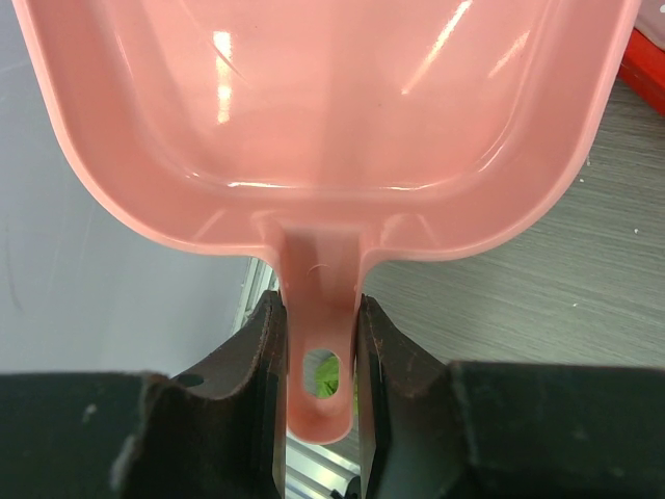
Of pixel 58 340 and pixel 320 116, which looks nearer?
pixel 320 116

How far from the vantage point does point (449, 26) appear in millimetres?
110

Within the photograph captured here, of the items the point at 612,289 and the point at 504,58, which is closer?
the point at 504,58

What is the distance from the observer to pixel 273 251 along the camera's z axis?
120 millimetres

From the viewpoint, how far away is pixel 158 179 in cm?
13.3

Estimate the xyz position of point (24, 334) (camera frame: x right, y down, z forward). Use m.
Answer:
(-0.222, 0.059, 0.289)

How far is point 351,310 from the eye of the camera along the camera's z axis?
13.0cm

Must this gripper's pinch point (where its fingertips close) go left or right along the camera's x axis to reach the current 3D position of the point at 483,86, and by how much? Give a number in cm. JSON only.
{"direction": "right", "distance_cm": 4.7}

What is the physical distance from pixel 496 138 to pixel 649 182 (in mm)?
272

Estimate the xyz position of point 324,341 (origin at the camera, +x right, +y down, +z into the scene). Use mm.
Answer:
(-3, 30, 137)

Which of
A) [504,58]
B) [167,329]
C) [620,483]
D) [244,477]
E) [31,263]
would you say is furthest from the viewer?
[167,329]

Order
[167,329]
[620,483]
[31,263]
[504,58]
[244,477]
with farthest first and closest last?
[167,329] → [31,263] → [504,58] → [244,477] → [620,483]

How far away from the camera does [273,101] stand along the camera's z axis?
12.4 cm

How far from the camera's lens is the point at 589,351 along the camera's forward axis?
1.071 feet

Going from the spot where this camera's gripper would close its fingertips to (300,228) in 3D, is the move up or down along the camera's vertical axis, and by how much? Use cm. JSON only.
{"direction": "up", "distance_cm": 2.5}

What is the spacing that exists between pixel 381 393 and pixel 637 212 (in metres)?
0.330

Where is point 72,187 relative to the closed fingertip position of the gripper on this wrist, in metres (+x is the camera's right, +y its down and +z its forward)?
(-0.181, -0.064, 0.137)

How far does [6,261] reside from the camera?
10.37 inches

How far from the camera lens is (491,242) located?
11.2 cm

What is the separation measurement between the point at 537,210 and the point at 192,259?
372 mm

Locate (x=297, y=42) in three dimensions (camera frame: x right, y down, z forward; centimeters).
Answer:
(-1.0, -5.9, 11.4)

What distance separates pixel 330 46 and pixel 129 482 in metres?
0.113

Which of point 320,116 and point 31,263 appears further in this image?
point 31,263

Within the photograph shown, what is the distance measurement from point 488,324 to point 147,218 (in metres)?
0.314

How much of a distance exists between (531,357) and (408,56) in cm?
30.8

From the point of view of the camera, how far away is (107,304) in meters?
0.344

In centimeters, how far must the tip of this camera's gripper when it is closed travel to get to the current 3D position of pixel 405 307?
25.0
